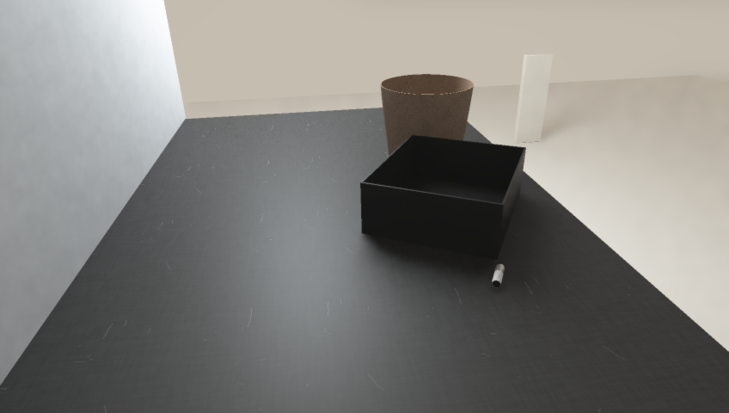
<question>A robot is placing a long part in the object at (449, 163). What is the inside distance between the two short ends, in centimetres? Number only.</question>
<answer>29</answer>
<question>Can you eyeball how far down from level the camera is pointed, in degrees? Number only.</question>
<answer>27</answer>
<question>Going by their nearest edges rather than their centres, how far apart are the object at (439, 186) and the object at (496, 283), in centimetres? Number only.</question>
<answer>3</answer>
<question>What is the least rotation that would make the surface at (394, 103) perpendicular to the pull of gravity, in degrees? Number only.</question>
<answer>84</answer>
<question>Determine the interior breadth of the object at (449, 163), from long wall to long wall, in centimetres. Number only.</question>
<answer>25</answer>
